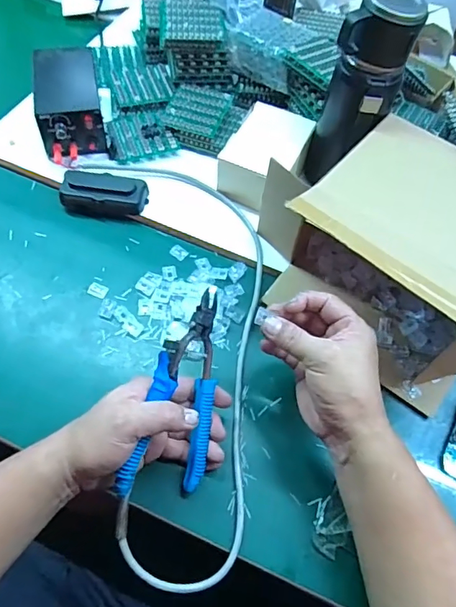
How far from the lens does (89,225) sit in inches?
23.65

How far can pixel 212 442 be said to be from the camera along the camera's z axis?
17.47 inches

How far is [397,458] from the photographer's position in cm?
37.6

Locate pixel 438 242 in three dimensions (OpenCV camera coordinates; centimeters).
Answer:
(20.7, -6.0, 46.3)

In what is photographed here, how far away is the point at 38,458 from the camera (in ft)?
1.26

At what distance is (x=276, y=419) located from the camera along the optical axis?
1.612ft

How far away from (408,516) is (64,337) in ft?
1.24

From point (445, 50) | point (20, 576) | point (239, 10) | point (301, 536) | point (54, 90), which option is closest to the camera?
point (301, 536)

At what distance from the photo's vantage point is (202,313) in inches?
17.27

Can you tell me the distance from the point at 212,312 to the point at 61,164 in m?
0.33

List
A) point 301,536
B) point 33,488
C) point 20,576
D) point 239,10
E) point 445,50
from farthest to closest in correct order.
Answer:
point 445,50 > point 239,10 > point 20,576 > point 301,536 > point 33,488

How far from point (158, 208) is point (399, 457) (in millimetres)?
409

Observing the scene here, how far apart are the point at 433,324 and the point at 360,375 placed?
0.17 metres

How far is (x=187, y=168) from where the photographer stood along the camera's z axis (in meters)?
0.65

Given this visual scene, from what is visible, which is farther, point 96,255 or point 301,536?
point 96,255

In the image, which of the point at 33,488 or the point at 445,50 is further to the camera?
the point at 445,50

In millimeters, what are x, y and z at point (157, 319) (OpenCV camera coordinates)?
(-80, 18, 536)

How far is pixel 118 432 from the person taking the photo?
14.62 inches

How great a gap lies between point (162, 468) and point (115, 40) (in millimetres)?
712

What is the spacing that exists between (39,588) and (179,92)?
648mm

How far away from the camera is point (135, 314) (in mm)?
539

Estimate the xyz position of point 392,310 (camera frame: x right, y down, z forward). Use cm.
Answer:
(18.8, 0.8, 53.9)

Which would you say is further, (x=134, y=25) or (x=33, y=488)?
(x=134, y=25)
